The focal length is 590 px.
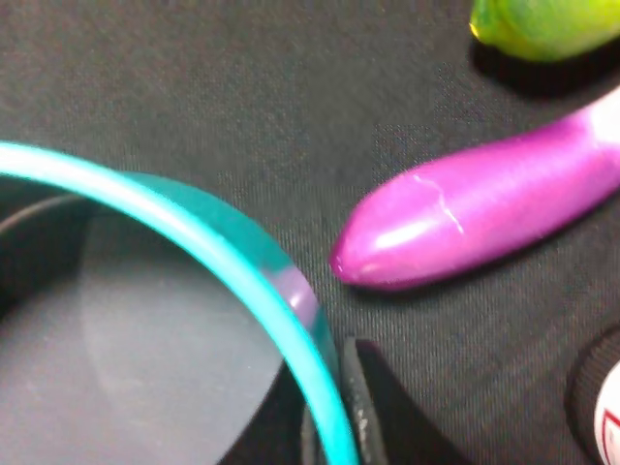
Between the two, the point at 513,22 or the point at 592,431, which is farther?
the point at 592,431

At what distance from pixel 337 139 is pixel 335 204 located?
0.031 metres

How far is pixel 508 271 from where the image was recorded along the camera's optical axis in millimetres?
290

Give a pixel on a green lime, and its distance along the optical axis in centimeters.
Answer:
[542, 23], 23.7 centimeters

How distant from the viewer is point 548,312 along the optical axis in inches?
11.45

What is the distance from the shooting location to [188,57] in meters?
0.282

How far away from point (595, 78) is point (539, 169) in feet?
0.236

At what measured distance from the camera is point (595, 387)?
0.889 ft

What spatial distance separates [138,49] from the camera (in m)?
0.283

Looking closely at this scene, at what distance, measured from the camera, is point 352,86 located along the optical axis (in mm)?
283

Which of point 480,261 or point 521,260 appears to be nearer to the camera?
point 480,261

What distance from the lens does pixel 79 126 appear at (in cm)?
28.7

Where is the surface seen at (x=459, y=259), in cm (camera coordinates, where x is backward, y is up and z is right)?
(-24.2, -1.1, 6.1)

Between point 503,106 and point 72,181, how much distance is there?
0.239 m

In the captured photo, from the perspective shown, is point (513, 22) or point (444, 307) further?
point (444, 307)

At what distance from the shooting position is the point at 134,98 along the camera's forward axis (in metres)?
0.285

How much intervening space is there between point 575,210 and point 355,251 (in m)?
0.097

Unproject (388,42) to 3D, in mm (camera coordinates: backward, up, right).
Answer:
(-280, 90, 36)
